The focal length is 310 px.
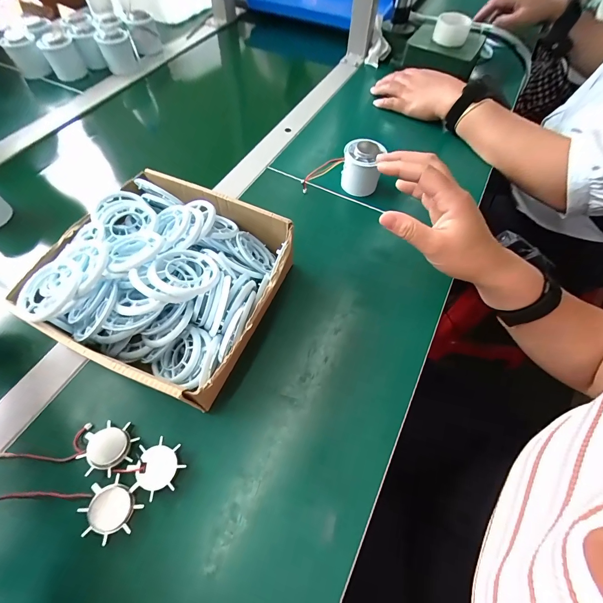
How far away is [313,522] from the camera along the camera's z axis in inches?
10.09

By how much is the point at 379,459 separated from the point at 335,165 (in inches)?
14.01

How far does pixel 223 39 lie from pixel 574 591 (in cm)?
102.5

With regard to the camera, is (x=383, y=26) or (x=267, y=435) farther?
(x=383, y=26)

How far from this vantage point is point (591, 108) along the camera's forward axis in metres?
0.461

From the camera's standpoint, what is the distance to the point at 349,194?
17.38 inches

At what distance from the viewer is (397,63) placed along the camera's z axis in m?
0.629

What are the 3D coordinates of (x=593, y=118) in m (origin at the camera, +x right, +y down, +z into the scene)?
(0.397, -0.249, 0.426)

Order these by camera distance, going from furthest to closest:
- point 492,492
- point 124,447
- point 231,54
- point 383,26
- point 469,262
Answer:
1. point 231,54
2. point 383,26
3. point 492,492
4. point 469,262
5. point 124,447

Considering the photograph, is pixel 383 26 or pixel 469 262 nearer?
pixel 469 262

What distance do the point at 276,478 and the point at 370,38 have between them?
0.787m

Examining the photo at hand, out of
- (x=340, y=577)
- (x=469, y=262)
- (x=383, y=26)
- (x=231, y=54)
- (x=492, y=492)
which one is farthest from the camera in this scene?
(x=231, y=54)

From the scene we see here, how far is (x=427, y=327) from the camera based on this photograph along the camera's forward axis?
0.339 metres

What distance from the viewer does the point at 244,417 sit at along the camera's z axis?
0.947 ft

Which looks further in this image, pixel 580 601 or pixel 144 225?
pixel 144 225

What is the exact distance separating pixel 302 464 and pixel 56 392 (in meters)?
0.252

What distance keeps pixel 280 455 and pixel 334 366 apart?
96 millimetres

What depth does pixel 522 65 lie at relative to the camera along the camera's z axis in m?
0.674

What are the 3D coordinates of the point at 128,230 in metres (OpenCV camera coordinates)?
(-0.181, -0.074, 0.327)

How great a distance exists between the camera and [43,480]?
0.259 meters

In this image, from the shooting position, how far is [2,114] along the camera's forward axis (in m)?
0.565

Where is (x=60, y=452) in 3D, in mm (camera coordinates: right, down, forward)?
(-223, 139, 289)

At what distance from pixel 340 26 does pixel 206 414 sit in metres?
0.800
